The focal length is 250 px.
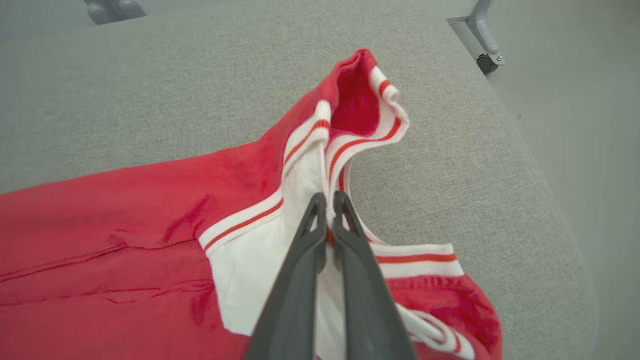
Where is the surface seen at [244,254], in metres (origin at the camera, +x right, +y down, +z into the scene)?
(-0.049, 0.050, 0.162)

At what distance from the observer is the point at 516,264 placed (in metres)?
0.199

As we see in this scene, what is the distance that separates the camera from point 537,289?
19.5 cm

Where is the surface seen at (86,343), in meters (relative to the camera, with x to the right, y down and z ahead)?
(-0.151, 0.108, 0.151)

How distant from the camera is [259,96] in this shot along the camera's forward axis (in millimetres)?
238

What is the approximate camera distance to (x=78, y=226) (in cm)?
17.6

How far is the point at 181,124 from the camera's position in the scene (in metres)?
0.220

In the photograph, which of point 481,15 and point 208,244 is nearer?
point 208,244

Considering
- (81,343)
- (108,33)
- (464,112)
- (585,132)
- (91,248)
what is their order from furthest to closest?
(585,132) → (108,33) → (464,112) → (91,248) → (81,343)

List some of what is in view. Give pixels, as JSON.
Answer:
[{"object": "cuff", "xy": [365, 95]}]

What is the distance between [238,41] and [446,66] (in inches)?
9.27

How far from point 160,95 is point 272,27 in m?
0.148

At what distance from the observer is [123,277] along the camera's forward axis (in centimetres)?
16.9

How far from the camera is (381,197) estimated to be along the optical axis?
20.7cm

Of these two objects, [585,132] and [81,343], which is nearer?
[81,343]

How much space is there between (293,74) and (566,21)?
129.2 cm

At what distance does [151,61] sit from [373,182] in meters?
0.259

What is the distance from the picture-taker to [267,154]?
201 mm
